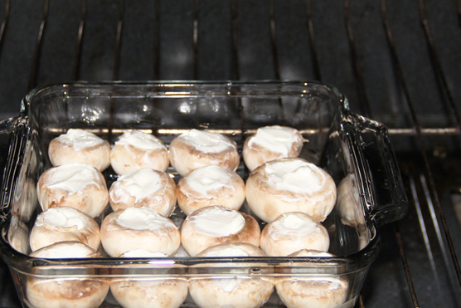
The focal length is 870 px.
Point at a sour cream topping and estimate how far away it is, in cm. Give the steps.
Position in the image: (143, 219)
Endpoints: (118, 217), (174, 224)
Size in pixels = sqrt((174 - 118)^2 + (224 - 217)^2) = 56 px
Physical size: about 3.4 cm
Distance = focal length * physical size / size in pixels = 870 * 3.4 / 56 = 52.8 cm
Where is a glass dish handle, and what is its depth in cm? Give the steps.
Position in the image: (376, 169)
Endpoints: (357, 115), (391, 221)
Size in pixels = sqrt((391 - 357)^2 + (221 - 115)^2) = 111 px
Physical size: about 6.9 cm
Distance = focal length * physical size / size in pixels = 870 * 6.9 / 111 = 54.1 cm
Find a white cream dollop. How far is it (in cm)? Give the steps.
Position in the image: (65, 251)
Endpoints: (31, 253), (94, 250)
Size in pixels = sqrt((94 - 31)^2 + (253 - 250)^2) = 63 px
Physical size: about 3.6 cm
Distance = focal length * physical size / size in pixels = 870 * 3.6 / 63 = 49.7 cm
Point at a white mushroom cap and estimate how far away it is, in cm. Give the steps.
Position in the image: (290, 189)
Endpoints: (245, 188), (335, 191)
Size in pixels = sqrt((335 - 245)^2 + (191 - 188)^2) = 90 px
Physical size: about 5.7 cm
Distance = focal length * physical size / size in pixels = 870 * 5.7 / 90 = 55.1 cm
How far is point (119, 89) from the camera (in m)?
0.614
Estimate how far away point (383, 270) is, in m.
0.662
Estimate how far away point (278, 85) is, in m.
0.613
